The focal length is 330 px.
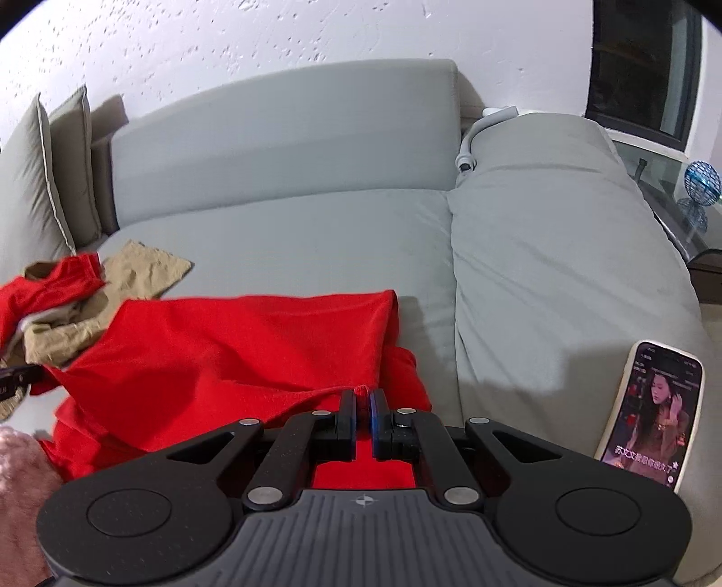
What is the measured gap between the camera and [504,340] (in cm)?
30.8

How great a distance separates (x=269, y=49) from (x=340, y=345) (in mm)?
713

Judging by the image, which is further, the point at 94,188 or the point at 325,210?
the point at 94,188

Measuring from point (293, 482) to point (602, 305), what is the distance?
0.32 meters

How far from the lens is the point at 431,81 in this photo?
0.50 metres

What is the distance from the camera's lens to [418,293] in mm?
400

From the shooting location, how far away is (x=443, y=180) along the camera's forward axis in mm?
578

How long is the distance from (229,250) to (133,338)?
0.738ft

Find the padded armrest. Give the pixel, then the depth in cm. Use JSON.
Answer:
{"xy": [564, 271], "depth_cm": 31.1}

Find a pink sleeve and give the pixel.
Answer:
(18, 479)

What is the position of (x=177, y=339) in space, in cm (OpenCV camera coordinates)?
(-21.2, 2.5, 33.4)

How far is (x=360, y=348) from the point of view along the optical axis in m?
0.29

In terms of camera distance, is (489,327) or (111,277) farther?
(111,277)

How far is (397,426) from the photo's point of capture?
9.9cm

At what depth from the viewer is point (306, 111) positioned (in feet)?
1.82

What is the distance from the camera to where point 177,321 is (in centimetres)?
35.9

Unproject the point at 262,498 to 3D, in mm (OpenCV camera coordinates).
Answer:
(-19, 34, 55)

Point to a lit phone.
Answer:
[650,416]

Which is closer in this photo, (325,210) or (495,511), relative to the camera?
(495,511)

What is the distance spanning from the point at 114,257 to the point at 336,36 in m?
0.66
